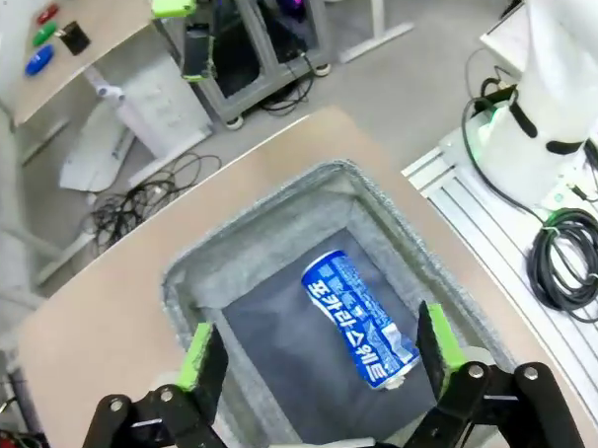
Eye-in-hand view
<question>i need the depth for pixel (x=234, y=210)
Report lengths in cm. Leave out the unit.</question>
<answer>42.7</answer>
<question>Seen from the camera, which is farther off, the basket near (x=272, y=207) or pixel (x=480, y=175)?</question>
<answer>pixel (x=480, y=175)</answer>
<question>How far does the camera sit from the can near (x=359, y=324)? Report lengths in cm. Leave out the unit.</question>
<answer>29.9</answer>
